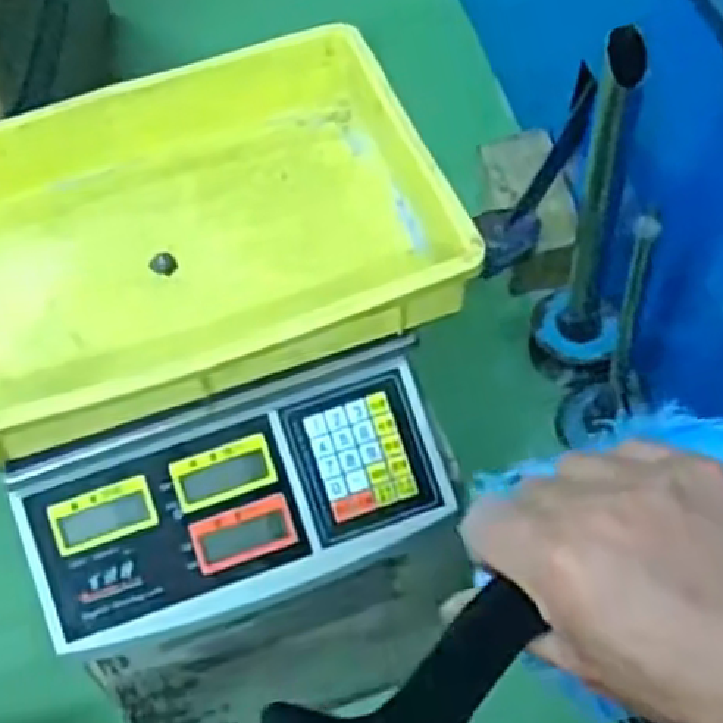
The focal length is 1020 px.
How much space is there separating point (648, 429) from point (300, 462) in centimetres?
26.0

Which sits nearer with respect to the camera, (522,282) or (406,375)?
(406,375)

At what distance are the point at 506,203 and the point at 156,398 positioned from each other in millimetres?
777

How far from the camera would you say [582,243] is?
1.069 m

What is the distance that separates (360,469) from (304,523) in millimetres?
48

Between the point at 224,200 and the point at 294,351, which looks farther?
the point at 224,200

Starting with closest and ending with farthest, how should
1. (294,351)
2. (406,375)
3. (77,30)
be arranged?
1. (294,351)
2. (406,375)
3. (77,30)

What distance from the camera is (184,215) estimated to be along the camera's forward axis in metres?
0.686

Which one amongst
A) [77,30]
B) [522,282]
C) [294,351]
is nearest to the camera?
[294,351]

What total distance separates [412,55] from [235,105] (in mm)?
793

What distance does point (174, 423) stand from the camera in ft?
2.078

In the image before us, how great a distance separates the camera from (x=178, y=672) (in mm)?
790

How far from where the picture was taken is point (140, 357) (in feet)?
2.055

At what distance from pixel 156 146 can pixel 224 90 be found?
62 millimetres

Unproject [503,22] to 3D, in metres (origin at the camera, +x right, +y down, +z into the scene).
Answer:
(0.211, -0.503, 1.491)

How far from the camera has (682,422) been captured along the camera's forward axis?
42.8 centimetres

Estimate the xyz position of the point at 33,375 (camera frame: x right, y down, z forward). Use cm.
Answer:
(-20.3, 0.9, 62.2)

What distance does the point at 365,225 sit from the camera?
2.193 ft

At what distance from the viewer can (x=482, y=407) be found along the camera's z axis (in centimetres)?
112.1

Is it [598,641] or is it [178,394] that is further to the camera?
[178,394]

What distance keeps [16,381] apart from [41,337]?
1.39 inches

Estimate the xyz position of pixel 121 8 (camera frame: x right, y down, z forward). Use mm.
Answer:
(-386, -568, 1579)

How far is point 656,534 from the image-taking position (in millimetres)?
369
